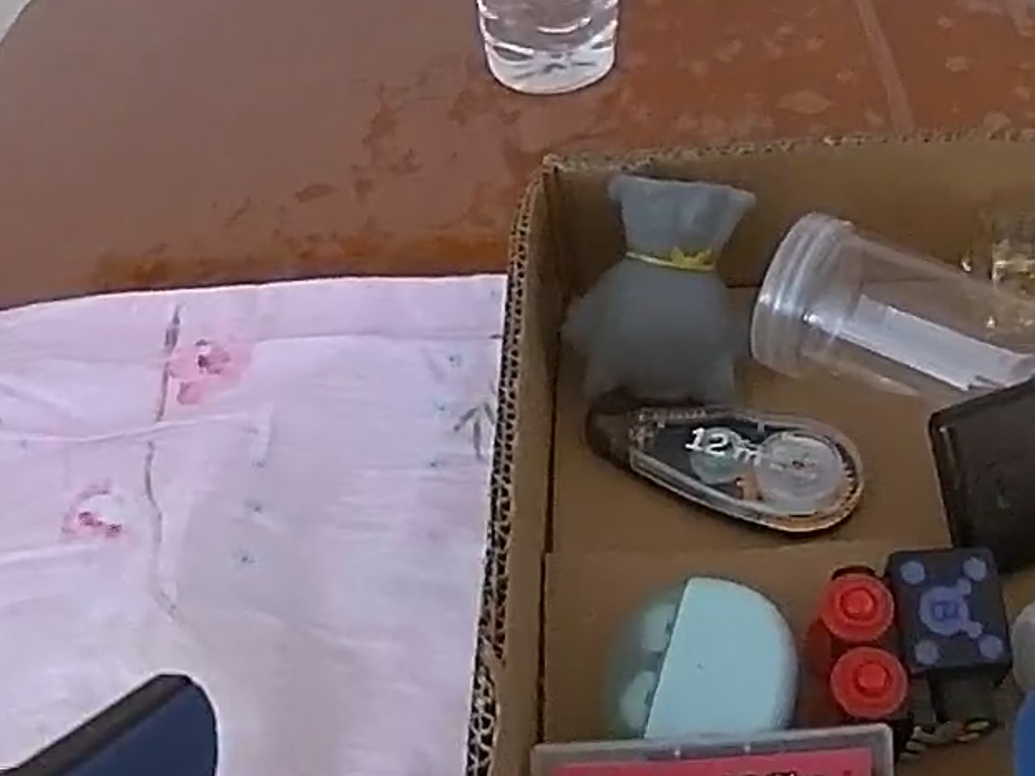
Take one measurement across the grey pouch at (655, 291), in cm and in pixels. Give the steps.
Actual size ≈ 6.9 cm
Edge pixels: (648, 400), (664, 180)
Size in the image = √((664 - 648)² + (400 - 180)²) = 221 px
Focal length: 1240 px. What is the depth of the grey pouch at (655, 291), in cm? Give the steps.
Depth = focal length × actual size / size in the image = 1240 × 6.9 / 221 = 38.7 cm
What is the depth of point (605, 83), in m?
0.553
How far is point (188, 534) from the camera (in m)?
0.389
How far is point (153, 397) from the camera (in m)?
0.432
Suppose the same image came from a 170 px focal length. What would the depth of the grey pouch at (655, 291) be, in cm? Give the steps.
Depth = focal length × actual size / size in the image = 170 × 6.9 / 221 = 5.3 cm
